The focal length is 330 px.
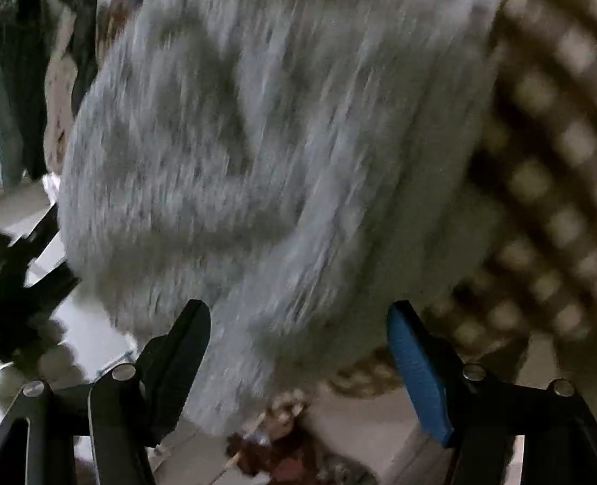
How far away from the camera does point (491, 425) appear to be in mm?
54

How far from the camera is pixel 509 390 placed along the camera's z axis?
0.211 ft

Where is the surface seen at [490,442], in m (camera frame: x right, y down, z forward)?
(0.038, 0.041, 0.050)

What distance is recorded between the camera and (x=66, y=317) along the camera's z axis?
158.5cm

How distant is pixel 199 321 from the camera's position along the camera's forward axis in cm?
11.5

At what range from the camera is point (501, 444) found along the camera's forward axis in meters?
0.048

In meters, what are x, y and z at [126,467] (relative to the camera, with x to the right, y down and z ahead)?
(-0.031, 0.041, 0.044)

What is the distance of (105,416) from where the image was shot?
55 millimetres

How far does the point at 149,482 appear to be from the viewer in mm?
44

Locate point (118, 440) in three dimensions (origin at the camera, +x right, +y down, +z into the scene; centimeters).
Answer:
(-3.5, 4.0, 5.0)

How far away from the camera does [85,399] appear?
6.5 cm

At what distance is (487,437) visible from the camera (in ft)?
0.168
